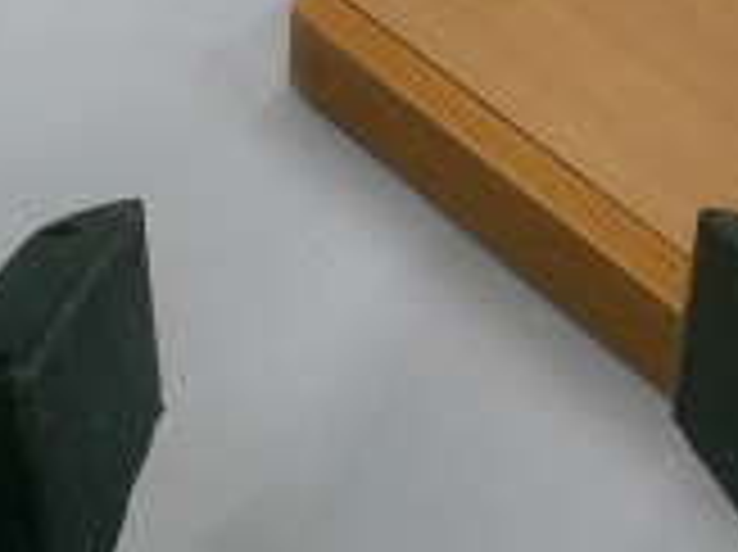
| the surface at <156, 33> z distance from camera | 8 inches |
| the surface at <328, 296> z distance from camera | 7 inches |
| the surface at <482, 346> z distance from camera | 6 inches |
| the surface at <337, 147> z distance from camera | 7 inches |
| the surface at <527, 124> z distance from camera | 6 inches |
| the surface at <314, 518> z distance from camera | 6 inches |
